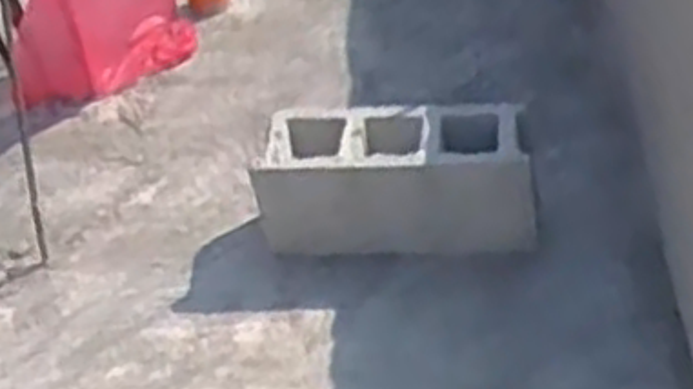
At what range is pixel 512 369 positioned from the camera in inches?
61.23

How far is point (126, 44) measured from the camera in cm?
192.7

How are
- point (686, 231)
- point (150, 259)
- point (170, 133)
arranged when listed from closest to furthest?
point (686, 231) → point (150, 259) → point (170, 133)

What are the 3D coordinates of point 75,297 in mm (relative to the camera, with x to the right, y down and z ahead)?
(-376, 143, 1651)

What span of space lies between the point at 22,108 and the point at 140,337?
49.4 centimetres

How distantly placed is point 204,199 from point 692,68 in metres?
0.744

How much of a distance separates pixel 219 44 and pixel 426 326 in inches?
27.50

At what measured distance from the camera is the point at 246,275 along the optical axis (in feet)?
5.477

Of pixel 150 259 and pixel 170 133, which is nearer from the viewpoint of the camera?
pixel 150 259

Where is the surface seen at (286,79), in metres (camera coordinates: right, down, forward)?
(-0.099, -0.193, 1.930)

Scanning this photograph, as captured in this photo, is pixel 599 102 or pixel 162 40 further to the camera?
pixel 162 40

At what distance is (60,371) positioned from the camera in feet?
5.153

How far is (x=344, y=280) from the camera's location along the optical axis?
164.0 centimetres

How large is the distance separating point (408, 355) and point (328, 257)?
180mm

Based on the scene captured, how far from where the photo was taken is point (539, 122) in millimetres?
1814

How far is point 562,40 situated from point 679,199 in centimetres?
53.6

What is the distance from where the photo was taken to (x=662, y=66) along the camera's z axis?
1.571 metres

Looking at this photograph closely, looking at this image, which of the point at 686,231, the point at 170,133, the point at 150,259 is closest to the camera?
the point at 686,231

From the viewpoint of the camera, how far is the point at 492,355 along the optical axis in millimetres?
1569

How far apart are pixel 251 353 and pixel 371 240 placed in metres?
0.228

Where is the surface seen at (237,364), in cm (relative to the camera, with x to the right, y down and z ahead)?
(-14.2, 22.3, 154.1)

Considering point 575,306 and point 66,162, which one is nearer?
point 575,306

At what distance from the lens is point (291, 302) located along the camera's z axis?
1629 millimetres
